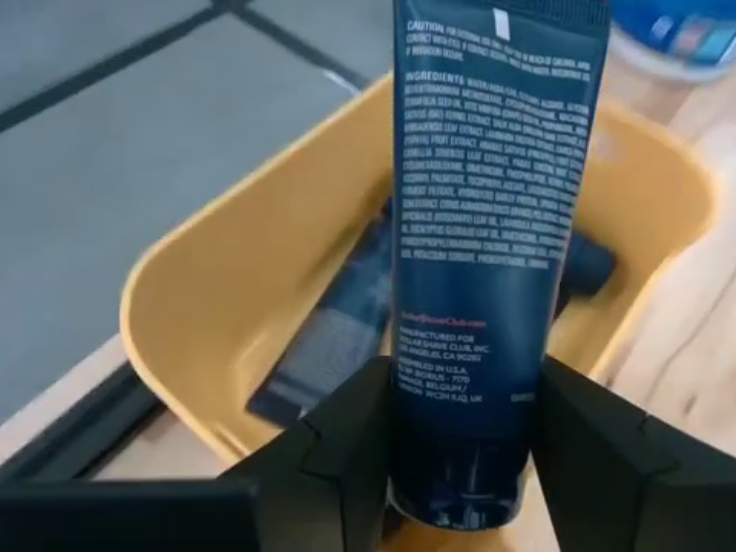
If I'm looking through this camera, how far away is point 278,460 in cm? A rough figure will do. That's 6 cm.
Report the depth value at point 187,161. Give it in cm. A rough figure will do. It's about 149 cm away.
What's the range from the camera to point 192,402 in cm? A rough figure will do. The camera is 16 cm from point 192,402.
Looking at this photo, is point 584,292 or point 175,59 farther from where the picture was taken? Point 175,59 is farther.
